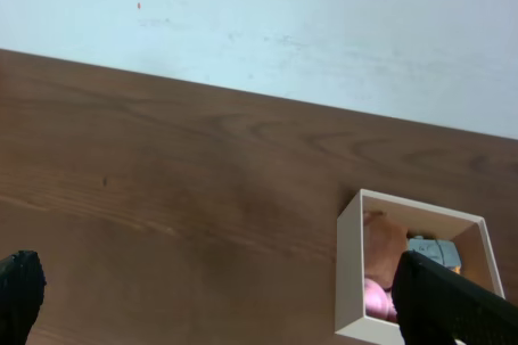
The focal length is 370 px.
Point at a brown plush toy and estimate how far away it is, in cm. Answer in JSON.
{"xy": [385, 232], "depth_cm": 52.8}
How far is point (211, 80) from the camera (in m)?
0.795
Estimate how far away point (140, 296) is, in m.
0.534
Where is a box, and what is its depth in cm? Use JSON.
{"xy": [455, 226], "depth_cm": 56.0}
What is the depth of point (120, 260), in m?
0.564
